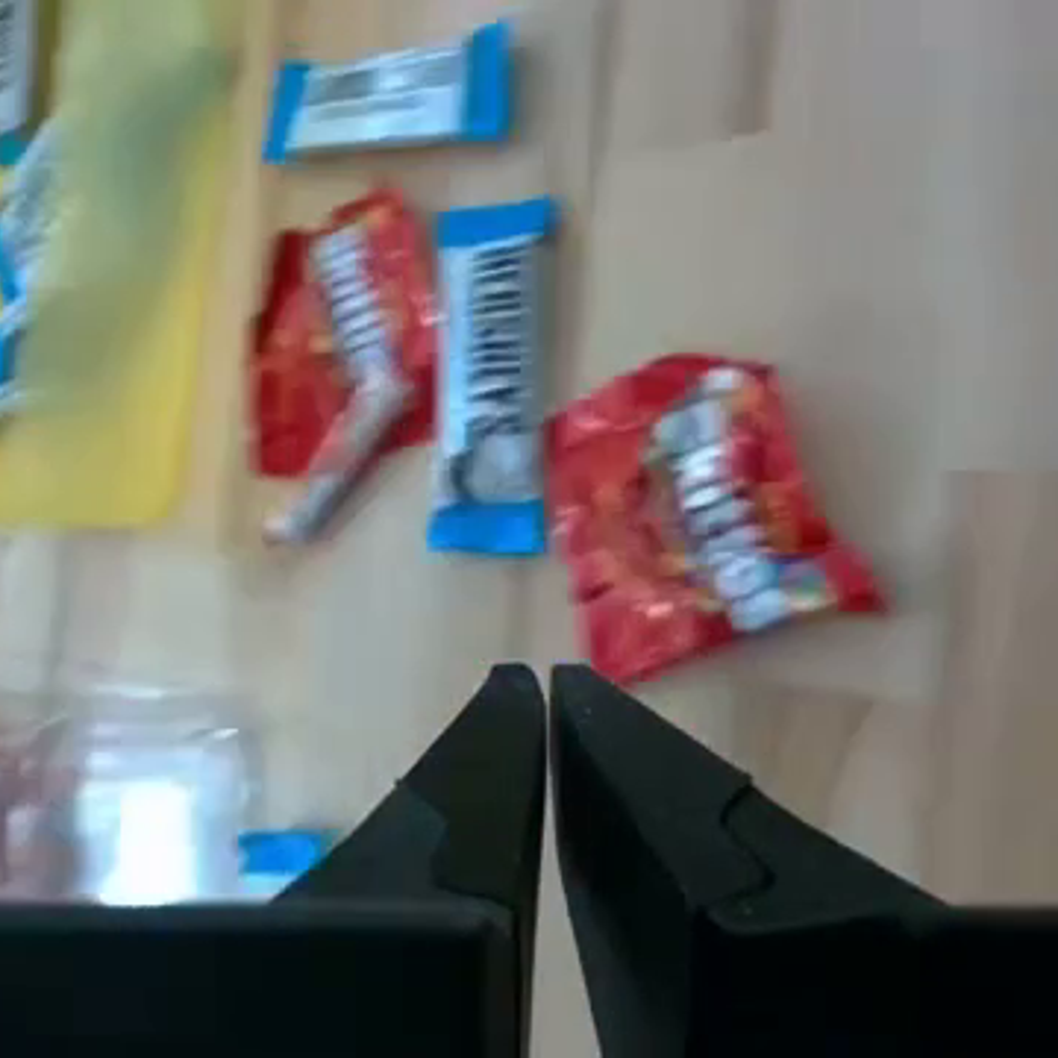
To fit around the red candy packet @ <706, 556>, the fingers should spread 6.0 cm.
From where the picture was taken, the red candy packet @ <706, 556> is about 21.0 cm away.
